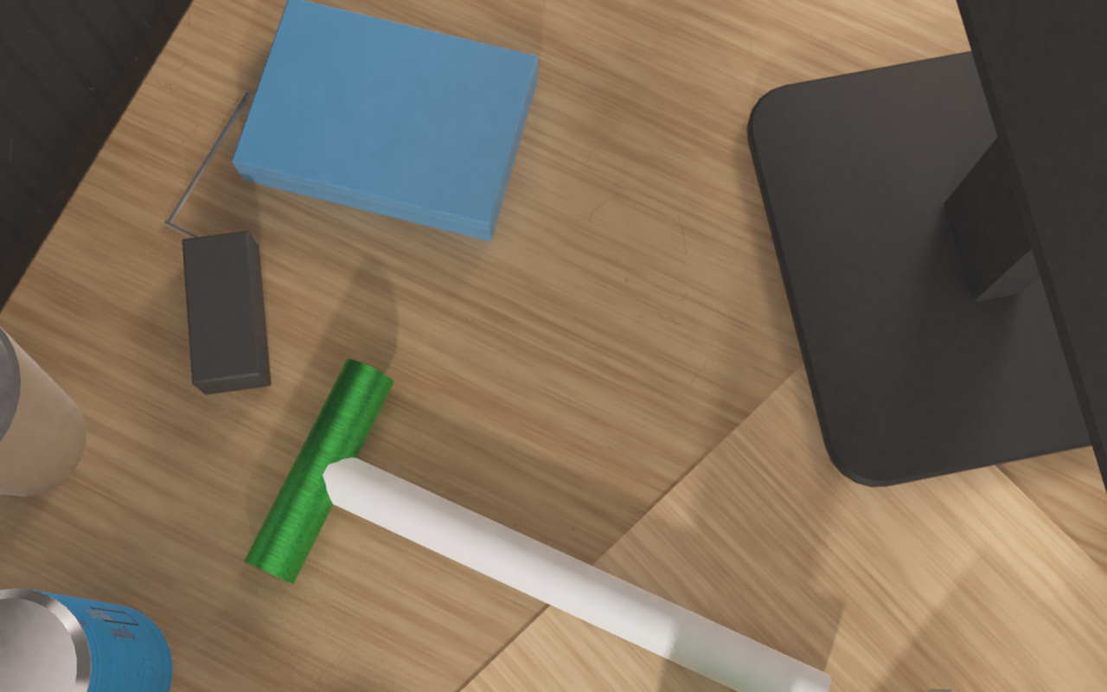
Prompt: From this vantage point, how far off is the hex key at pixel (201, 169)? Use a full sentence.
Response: The distance between the lens and the hex key at pixel (201, 169) is 0.690 m.

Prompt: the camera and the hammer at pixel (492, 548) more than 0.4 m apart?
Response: yes

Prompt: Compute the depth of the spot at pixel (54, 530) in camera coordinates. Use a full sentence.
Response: The z-distance from the camera to the spot at pixel (54, 530) is 0.645 m.

